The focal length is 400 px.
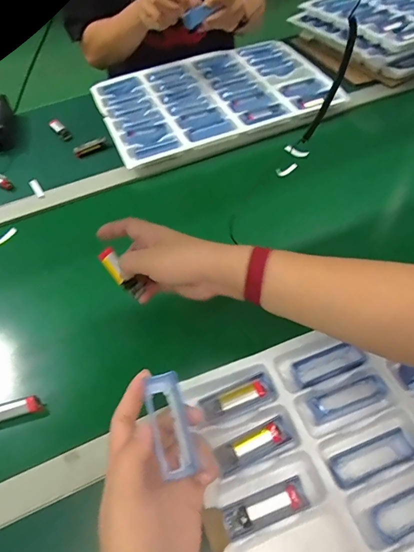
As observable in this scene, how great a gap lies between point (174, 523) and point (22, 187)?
2.043 feet

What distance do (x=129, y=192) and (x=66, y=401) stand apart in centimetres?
36.6

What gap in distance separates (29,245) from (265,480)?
0.501 meters

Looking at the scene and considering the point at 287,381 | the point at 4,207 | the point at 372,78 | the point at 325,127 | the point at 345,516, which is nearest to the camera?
the point at 345,516

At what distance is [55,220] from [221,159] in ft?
1.023

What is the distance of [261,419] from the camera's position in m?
0.407

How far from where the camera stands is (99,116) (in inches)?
31.69

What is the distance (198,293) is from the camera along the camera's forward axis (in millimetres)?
425

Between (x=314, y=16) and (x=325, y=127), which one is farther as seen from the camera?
(x=314, y=16)

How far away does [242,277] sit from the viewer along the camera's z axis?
0.395 m

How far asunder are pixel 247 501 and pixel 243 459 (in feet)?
0.120

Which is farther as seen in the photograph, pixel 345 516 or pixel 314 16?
pixel 314 16

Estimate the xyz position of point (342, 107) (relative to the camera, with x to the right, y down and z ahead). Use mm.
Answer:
(259, -322, 755)

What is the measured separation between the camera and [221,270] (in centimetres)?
39.5

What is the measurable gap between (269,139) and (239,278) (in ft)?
1.373

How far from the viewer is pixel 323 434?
16.05 inches

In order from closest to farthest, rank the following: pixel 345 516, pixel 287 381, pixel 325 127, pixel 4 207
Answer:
pixel 345 516 < pixel 287 381 < pixel 4 207 < pixel 325 127

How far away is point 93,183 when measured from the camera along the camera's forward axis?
695mm

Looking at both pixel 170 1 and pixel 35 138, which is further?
pixel 35 138

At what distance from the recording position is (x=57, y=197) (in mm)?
683

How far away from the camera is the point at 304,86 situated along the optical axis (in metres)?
0.802

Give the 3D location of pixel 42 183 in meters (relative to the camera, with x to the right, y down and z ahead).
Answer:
(-0.294, -0.166, 0.708)

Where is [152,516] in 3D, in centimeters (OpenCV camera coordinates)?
(-3.8, 16.6, 27.3)
